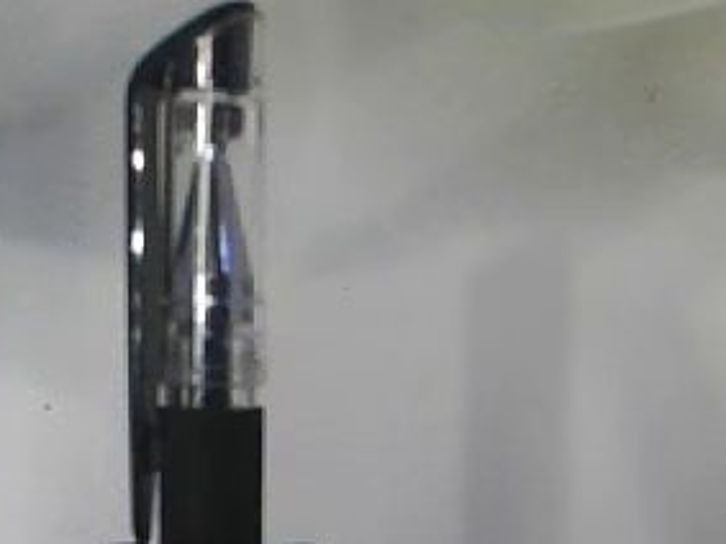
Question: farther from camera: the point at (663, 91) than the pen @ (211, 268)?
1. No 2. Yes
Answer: 2. Yes

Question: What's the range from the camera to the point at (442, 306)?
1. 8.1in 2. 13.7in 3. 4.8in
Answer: 1. 8.1in

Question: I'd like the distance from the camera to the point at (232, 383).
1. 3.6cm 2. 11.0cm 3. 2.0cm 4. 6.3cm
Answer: 2. 11.0cm

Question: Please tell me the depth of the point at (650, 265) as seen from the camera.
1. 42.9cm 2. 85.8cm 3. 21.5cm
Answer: 3. 21.5cm

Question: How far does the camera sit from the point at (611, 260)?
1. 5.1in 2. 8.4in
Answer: 2. 8.4in

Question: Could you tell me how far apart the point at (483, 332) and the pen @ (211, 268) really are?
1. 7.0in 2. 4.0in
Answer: 2. 4.0in

